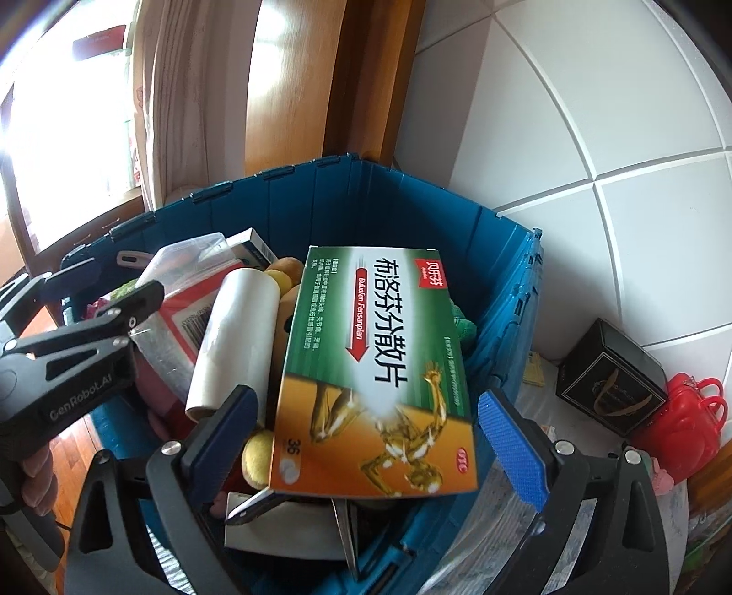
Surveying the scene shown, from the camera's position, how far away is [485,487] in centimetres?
37.1

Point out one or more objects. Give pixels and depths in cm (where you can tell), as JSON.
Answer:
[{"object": "white roll", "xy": [238, 334], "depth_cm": 14.2}, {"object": "black box", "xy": [613, 375]}, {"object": "blue plastic crate", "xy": [412, 206], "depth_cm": 52.8}, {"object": "red toy bag", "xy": [691, 412]}]

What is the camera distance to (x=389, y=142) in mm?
526

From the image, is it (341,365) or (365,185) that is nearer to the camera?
(341,365)

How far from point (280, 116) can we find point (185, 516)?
74.5cm

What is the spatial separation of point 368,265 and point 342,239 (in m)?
0.458

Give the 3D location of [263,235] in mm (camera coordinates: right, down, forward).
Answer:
(-165, -119, 421)

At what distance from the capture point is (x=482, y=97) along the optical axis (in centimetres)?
42.7

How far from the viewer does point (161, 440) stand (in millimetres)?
176

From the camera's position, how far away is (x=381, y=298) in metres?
0.152

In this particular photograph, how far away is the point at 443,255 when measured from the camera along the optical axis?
1.775ft

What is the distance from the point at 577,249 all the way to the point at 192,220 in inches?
27.92

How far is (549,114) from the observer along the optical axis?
0.367 metres

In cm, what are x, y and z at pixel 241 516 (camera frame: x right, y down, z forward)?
(-6.4, 10.7, 10.6)

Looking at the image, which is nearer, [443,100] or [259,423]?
[259,423]

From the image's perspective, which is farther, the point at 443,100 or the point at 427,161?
the point at 427,161

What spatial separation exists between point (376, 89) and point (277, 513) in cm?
65.4

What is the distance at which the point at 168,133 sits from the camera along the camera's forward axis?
80.4 centimetres
